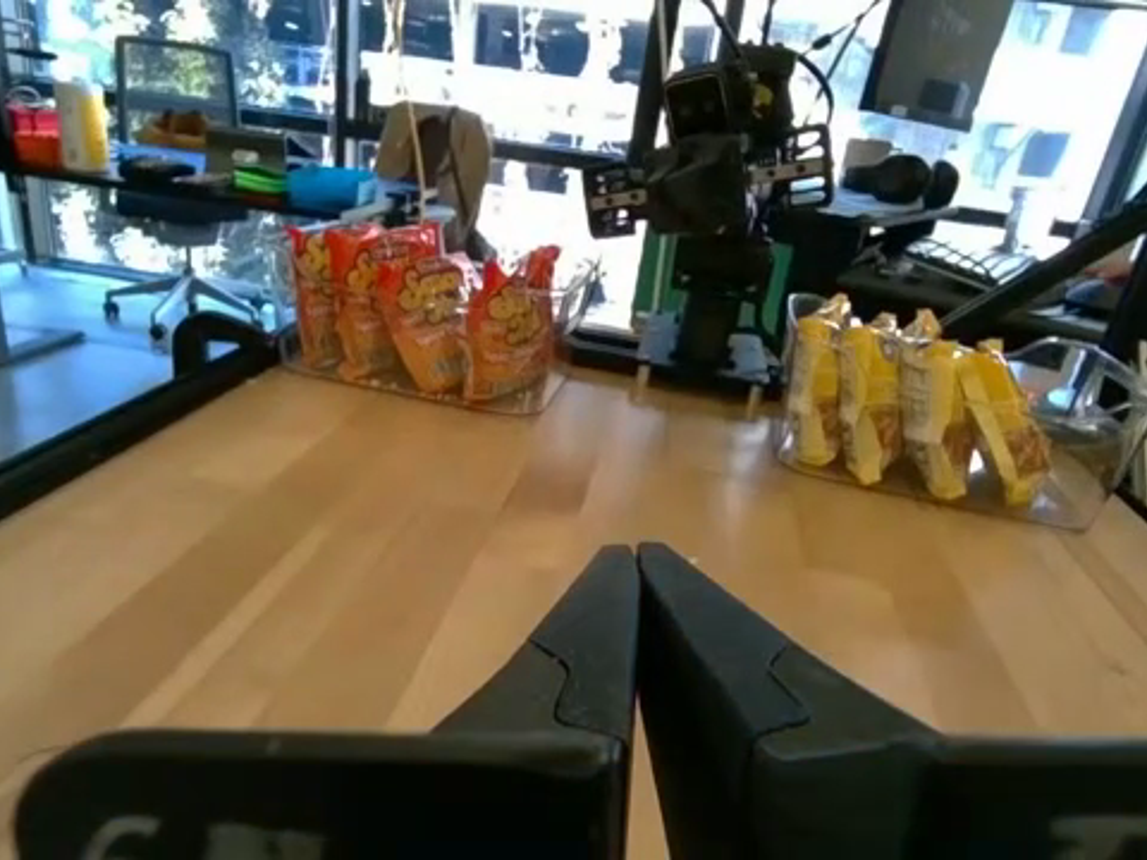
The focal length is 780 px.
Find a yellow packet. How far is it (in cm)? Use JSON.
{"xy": [1014, 443], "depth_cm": 55.5}
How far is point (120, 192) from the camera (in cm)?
218.1
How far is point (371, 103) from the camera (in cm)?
346.9
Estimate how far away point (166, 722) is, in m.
0.300
